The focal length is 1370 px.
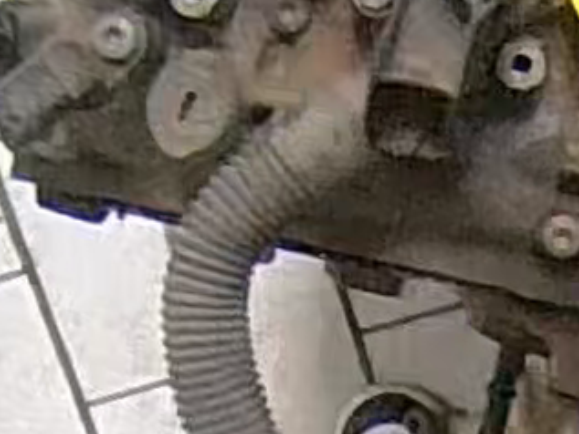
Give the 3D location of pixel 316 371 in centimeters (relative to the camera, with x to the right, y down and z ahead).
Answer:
(2.0, 10.9, 96.6)

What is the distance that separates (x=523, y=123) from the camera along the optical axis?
0.373 metres

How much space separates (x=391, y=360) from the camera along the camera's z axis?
97.8 centimetres

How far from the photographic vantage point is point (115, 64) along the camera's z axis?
1.195 ft

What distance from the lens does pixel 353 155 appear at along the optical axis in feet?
1.143

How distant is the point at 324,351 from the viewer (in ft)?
3.173

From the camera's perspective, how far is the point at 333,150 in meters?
0.346

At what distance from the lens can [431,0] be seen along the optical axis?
32.5cm

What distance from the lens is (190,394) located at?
13.97 inches

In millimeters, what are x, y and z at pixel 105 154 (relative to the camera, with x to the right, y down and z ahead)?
(-54, -19, 419)

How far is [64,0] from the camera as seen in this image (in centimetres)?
39.9
